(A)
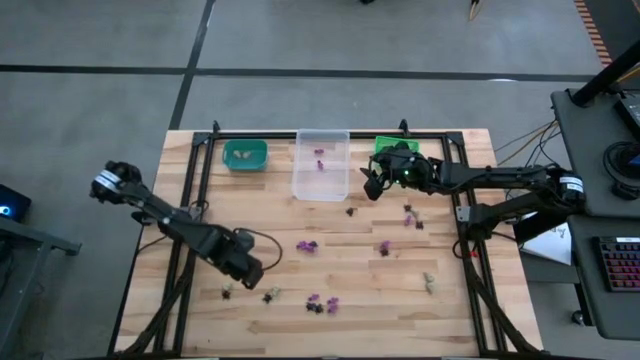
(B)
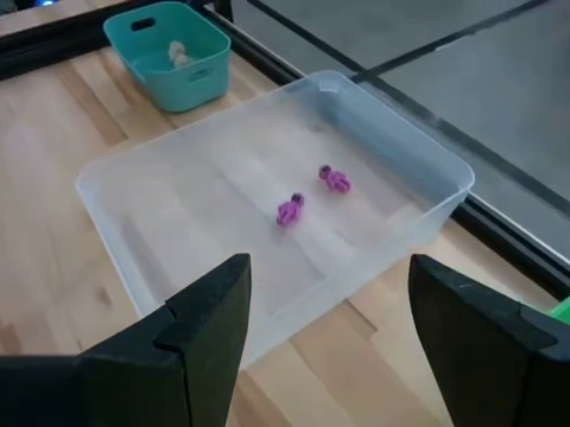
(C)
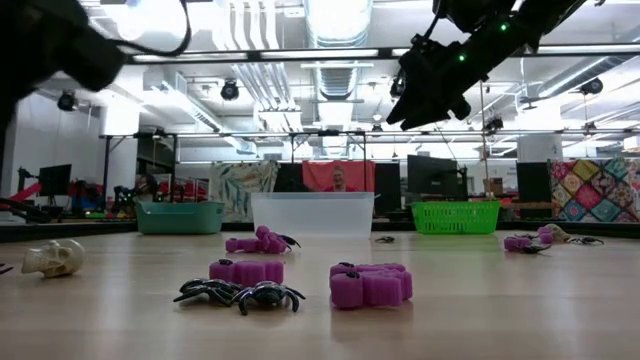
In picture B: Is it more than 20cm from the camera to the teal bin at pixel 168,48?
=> Yes
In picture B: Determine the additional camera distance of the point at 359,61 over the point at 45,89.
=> Around 162.2cm
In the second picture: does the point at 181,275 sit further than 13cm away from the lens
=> Yes
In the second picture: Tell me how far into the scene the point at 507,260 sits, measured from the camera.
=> Around 31.1cm
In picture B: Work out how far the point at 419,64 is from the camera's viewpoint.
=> Around 207.9cm
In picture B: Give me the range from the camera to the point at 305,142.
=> Around 40.6cm
